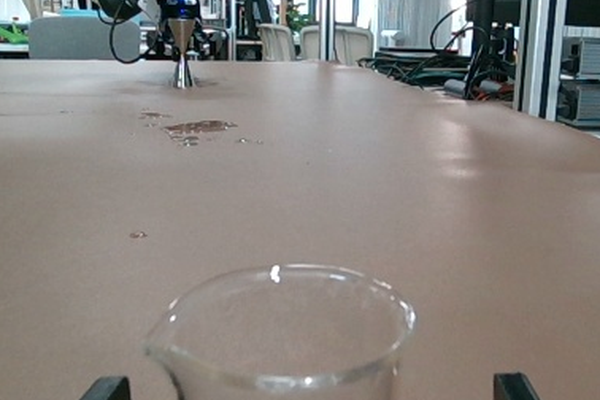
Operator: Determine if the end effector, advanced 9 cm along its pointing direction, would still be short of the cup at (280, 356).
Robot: No
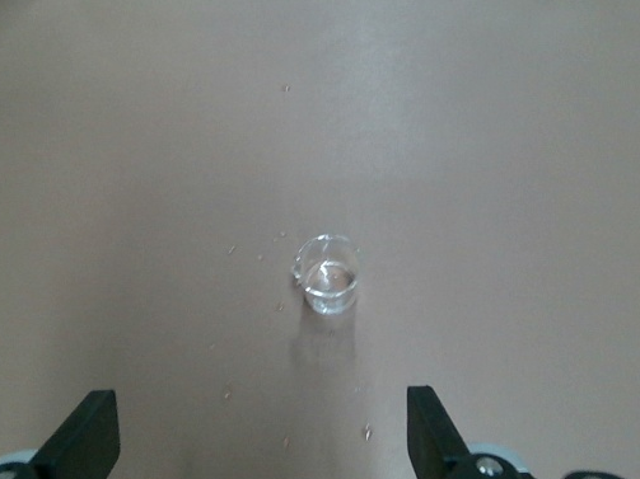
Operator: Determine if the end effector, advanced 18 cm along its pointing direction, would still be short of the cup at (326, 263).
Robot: Yes
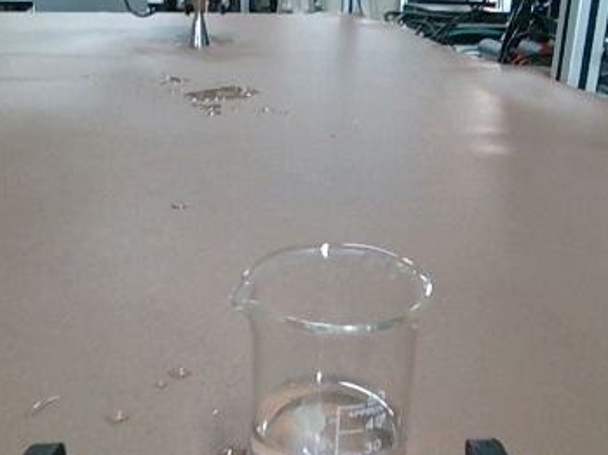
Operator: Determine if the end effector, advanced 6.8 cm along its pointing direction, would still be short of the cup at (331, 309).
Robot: No
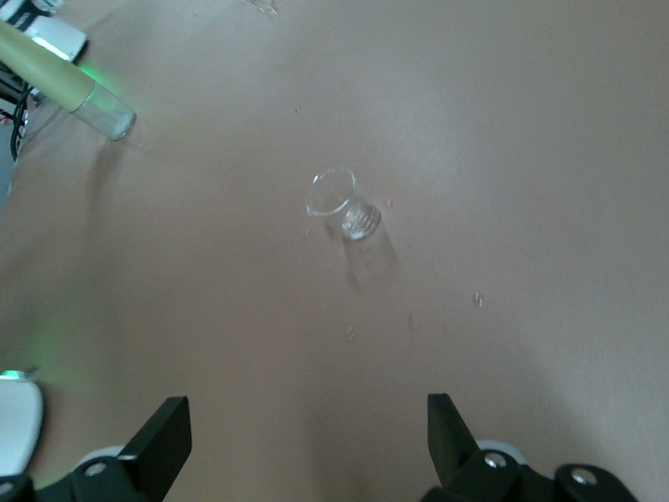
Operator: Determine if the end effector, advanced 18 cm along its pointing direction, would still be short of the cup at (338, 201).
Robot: Yes
